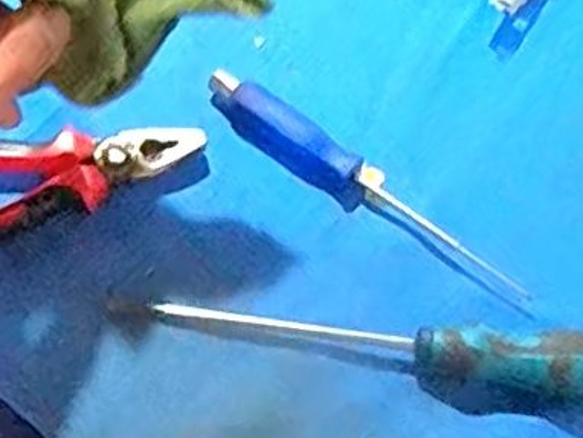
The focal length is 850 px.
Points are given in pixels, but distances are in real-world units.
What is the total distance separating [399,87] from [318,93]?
0.045 meters

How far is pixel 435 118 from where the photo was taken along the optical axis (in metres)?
0.483

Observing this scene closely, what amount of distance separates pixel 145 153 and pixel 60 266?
7.2 cm

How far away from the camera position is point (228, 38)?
1.589 feet

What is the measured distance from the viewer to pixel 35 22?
13.15 inches

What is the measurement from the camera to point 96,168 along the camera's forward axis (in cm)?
42.6

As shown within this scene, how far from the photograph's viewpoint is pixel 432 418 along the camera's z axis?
1.304 ft

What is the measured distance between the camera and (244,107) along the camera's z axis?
1.469 ft

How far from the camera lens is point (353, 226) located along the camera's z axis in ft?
1.460

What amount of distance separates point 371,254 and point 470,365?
77 millimetres

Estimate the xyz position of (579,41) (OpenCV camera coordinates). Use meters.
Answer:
(0.154, -0.094, 0.511)

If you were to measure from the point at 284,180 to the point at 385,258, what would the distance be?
67 mm

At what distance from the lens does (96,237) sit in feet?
1.376

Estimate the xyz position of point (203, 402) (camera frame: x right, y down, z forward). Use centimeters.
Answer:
(-4.1, 8.6, 39.5)

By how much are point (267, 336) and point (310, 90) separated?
0.467 ft

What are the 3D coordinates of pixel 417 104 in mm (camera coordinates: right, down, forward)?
(65, -60, 486)

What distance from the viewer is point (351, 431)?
0.394 metres

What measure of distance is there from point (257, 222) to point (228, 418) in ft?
0.349
